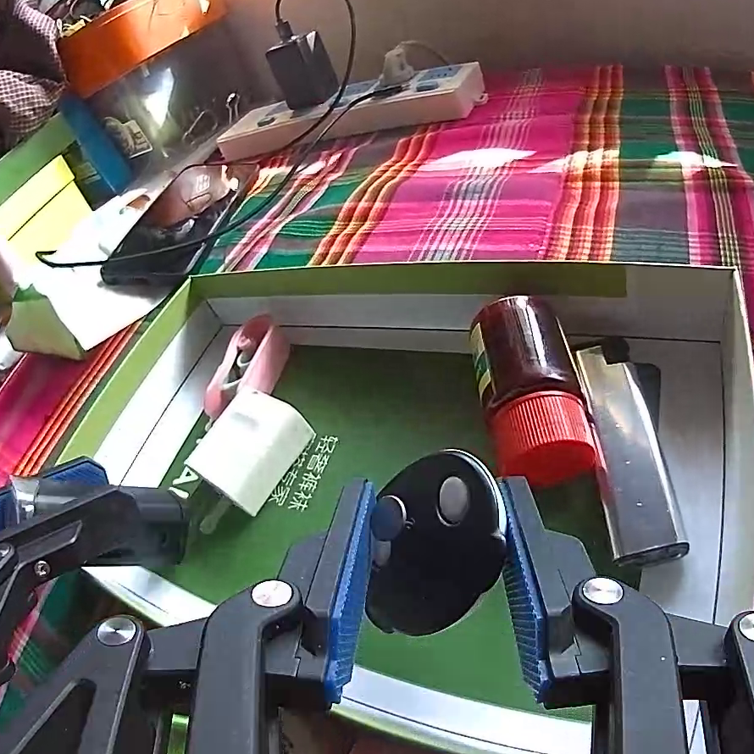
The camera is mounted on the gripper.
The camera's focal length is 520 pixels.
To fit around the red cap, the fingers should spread 2.7 cm.
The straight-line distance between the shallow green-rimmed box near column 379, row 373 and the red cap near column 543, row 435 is 8.9 cm.
